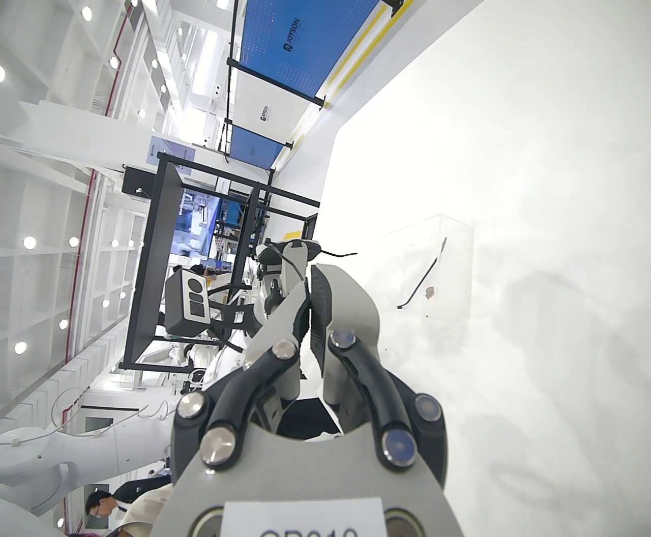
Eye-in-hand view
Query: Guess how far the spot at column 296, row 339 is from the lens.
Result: 0.09 meters
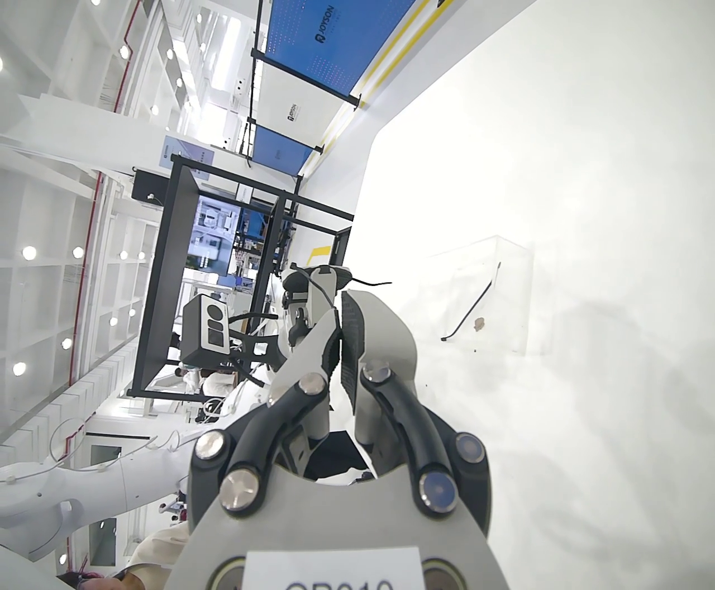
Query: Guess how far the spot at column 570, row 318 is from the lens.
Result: 0.19 meters
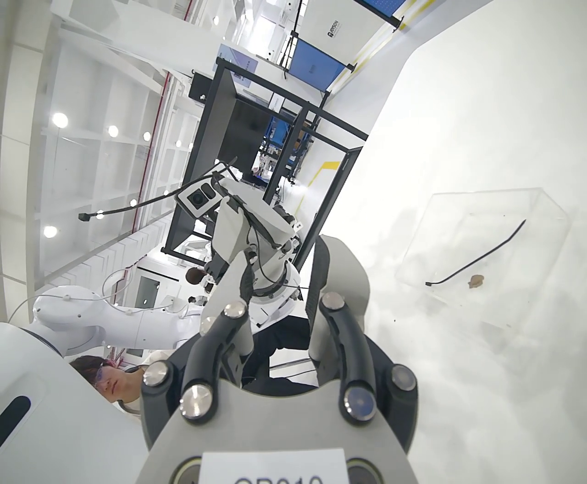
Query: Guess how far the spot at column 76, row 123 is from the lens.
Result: 2.49 meters
